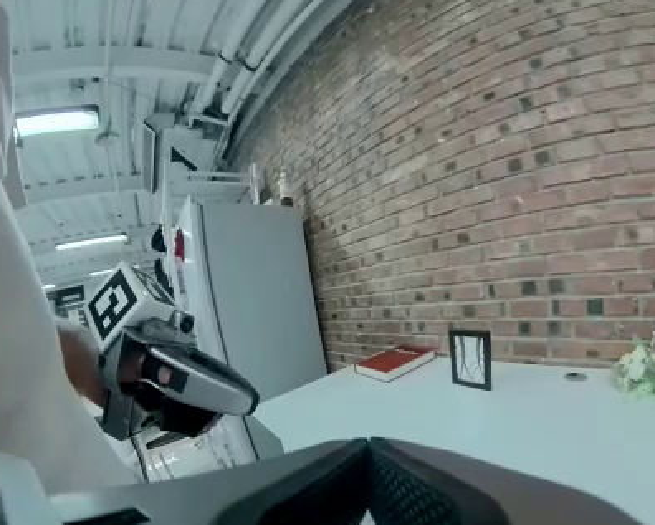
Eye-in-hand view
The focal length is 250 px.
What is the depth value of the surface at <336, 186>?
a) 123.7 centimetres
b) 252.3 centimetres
a)
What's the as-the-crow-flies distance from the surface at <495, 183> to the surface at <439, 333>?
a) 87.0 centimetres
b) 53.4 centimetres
b)
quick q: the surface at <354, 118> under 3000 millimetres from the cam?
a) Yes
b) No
a)
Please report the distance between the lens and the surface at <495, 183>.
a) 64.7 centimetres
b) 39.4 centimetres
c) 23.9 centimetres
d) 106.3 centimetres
a)
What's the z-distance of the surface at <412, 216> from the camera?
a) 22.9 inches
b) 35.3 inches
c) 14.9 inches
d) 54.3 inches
b)
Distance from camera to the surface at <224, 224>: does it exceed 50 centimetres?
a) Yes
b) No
a)
